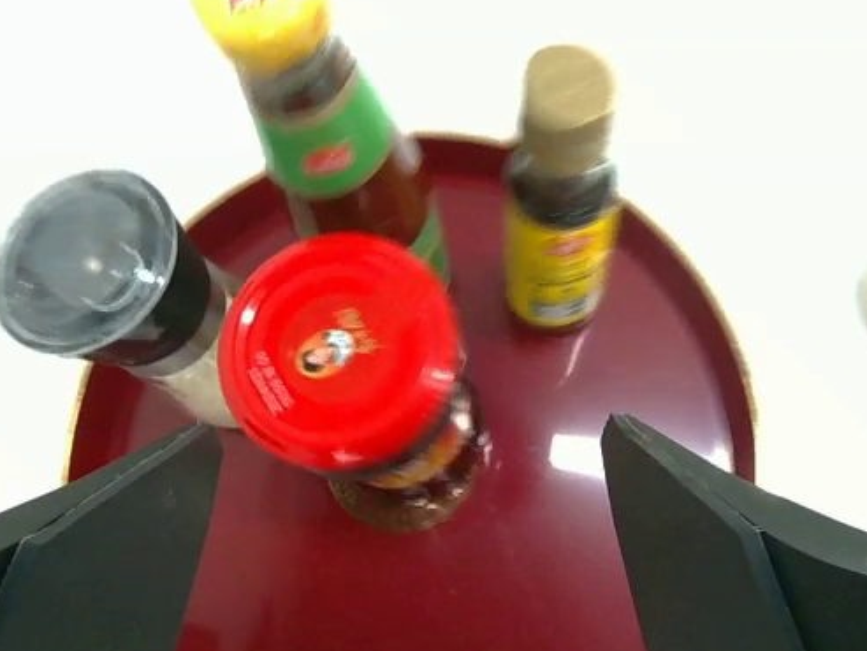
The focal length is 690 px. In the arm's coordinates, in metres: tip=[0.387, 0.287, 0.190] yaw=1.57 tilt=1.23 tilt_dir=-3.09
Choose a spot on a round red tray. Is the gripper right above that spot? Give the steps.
Round red tray: pixel (477, 637)
Where the gripper would land: (476, 518)
Gap right in the image ≈ -0.001 m
Gap up in the image ≈ -0.049 m
Image right, in the arm's axes = (cos(yaw), sin(yaw)) = (cos(1.57), sin(1.57)) = (0.001, 1.000)
Image up, in the arm's axes = (-sin(yaw), cos(yaw)) = (-1.000, 0.001)
Move = gap right · image right + gap up · image up = -0.001 · (0.001, 1.000) + (-0.049) · (-1.000, 0.001) = (0.049, -0.001) m
New position = tip + move = (0.387, 0.287) + (0.049, -0.001) = (0.436, 0.286) m
Length of the move = √(0.049² + (-0.001)²) = 0.049 m
Lined up (within 0.02 m)? 0.049 ≥ 0.02, so no
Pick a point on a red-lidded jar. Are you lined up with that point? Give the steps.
Red-lidded jar: pixel (342, 352)
Where the gripper would land: (476, 518)
Gap right in the image ≈ -0.023 m
Gap up in the image ≈ 0.029 m
Image right, in the arm's axes = (cos(yaw), sin(yaw)) = (cos(1.57), sin(1.57)) = (0.001, 1.000)
Image up, in the arm's axes = (-sin(yaw), cos(yaw)) = (-1.000, 0.001)
Move = gap right · image right + gap up · image up = -0.023 · (0.001, 1.000) + 0.029 · (-1.000, 0.001) = (-0.029, -0.023) m
New position = tip + move = (0.387, 0.287) + (-0.029, -0.023) = (0.358, 0.264) m
Length of the move = √((-0.029)² + (-0.023)²) = 0.037 m
Lined up (within 0.02 m)? 0.037 ≥ 0.02, so no
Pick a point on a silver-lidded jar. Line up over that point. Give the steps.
Silver-lidded jar: pixel (99, 278)
Where the gripper would land: (476, 518)
Gap right in the image ≈ -0.100 m
Gap up in the image ≈ 0.058 m
Image right, in the arm's axes = (cos(yaw), sin(yaw)) = (cos(1.57), sin(1.57)) = (0.001, 1.000)
Image up, in the arm's axes = (-sin(yaw), cos(yaw)) = (-1.000, 0.001)
Move = gap right · image right + gap up · image up = -0.100 · (0.001, 1.000) + 0.058 · (-1.000, 0.001) = (-0.058, -0.100) m
New position = tip + move = (0.387, 0.287) + (-0.058, -0.100) = (0.329, 0.187) m
Length of the move = √((-0.058)² + (-0.100)²) = 0.116 m
Already lined up (within 0.02 m)? 0.116 ≥ 0.02, so no
